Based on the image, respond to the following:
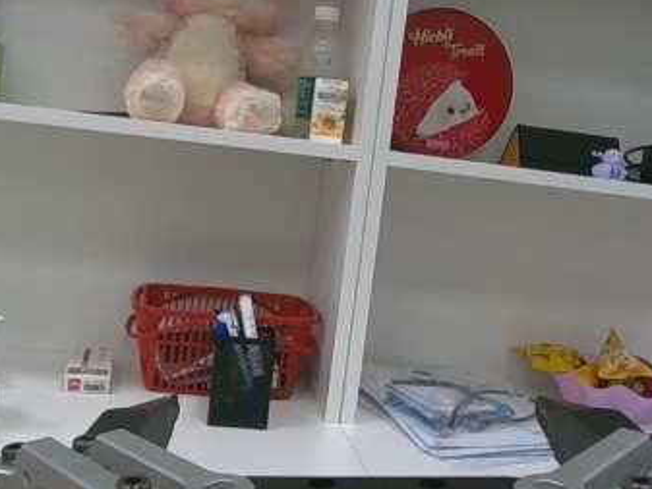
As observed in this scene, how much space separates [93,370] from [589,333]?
2.547 feet

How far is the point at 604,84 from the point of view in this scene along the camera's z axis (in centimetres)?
118.2

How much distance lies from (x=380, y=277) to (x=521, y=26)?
1.441 feet

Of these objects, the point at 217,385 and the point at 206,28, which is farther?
the point at 206,28

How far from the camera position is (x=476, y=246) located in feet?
3.873

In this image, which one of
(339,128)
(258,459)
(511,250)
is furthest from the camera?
(511,250)

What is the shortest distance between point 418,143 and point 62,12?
0.525 meters

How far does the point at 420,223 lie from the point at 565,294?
0.273 meters

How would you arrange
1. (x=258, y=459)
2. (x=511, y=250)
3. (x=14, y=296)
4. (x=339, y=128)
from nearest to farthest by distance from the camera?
1. (x=258, y=459)
2. (x=339, y=128)
3. (x=14, y=296)
4. (x=511, y=250)

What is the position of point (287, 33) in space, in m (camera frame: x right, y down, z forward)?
(-0.055, -0.303, 1.079)

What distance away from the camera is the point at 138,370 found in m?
1.047

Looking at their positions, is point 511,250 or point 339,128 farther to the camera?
point 511,250

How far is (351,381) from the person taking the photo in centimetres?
92.5

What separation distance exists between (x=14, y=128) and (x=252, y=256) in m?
0.372

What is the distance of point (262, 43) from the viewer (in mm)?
996

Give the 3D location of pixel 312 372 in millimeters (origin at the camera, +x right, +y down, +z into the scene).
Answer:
(-18, 175, 1038)

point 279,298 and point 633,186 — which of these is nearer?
point 633,186

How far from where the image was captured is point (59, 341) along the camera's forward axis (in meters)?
1.083

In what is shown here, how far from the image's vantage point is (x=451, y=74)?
1.063 m

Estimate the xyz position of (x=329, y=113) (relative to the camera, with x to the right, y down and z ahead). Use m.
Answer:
(0.005, -0.160, 0.919)

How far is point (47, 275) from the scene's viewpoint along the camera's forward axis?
42.11 inches

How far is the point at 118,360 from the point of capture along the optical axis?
3.564 ft

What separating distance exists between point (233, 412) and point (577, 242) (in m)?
0.644
